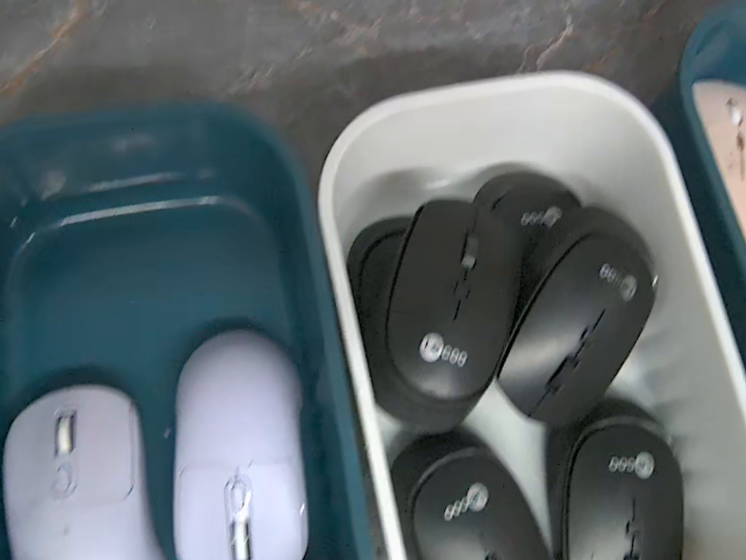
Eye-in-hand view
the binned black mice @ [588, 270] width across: 0.06 m.
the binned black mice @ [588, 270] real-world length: 0.09 m.
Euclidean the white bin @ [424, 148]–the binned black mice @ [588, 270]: 0.10 m.
